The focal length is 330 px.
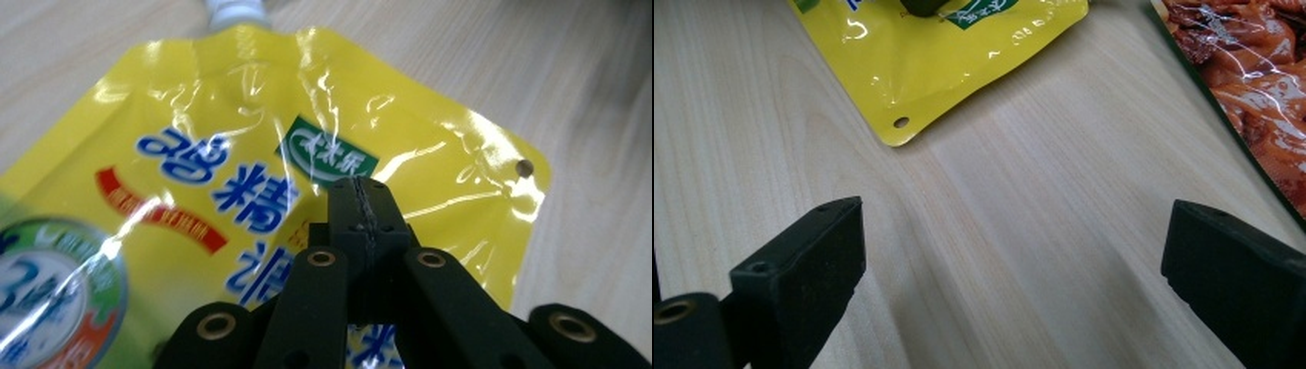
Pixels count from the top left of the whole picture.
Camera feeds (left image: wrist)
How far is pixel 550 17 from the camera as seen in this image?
16.0cm

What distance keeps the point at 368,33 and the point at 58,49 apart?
0.12 metres

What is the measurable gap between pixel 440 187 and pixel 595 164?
0.08 metres

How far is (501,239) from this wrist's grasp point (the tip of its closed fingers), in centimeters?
5.3

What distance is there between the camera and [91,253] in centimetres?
10.1

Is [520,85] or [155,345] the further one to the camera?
[520,85]

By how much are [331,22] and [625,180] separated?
13.6 centimetres

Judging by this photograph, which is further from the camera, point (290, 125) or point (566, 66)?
point (566, 66)

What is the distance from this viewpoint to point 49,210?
4.08 inches

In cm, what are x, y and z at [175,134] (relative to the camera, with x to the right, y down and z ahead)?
(-4.2, -1.4, 9.4)

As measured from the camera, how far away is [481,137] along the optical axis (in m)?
0.13

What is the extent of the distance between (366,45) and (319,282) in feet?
0.37

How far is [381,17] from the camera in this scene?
5.81 inches

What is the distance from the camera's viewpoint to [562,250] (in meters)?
0.12

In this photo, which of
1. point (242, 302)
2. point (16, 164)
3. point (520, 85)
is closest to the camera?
point (242, 302)

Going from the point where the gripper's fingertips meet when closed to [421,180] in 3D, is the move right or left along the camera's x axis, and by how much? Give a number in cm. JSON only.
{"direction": "right", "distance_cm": 1.9}

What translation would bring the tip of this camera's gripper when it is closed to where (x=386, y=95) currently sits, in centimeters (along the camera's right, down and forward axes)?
(1.1, -3.8, 0.0)

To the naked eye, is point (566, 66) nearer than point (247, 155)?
No

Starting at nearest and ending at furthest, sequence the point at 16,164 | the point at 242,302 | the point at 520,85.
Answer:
the point at 242,302 → the point at 16,164 → the point at 520,85

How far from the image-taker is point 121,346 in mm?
95

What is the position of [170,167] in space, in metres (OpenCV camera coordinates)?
(-0.043, -0.005, 0.091)

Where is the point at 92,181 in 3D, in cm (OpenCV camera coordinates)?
(-6.3, -0.1, 8.9)

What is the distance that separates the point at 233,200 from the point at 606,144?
0.15 m

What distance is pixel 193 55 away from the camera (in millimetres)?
105

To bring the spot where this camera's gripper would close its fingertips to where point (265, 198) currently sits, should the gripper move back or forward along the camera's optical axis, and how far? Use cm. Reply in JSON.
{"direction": "back", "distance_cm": 2.1}

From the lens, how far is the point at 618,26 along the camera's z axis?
0.16 metres

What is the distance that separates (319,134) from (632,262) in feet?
0.41
